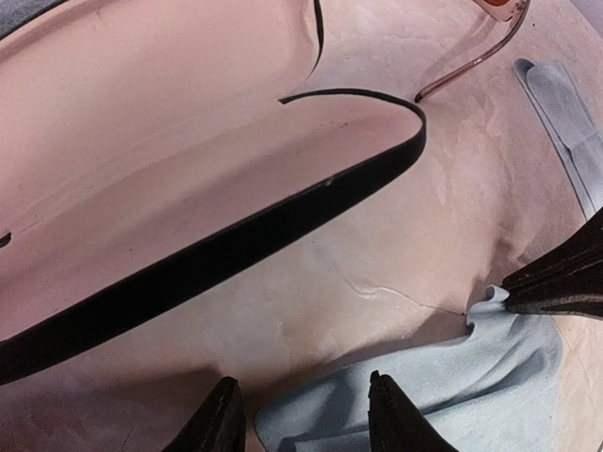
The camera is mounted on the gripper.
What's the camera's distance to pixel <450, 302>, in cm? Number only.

11.9

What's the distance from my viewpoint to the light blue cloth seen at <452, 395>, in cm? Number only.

10.7

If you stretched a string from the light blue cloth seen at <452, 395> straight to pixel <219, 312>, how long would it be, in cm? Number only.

9.2

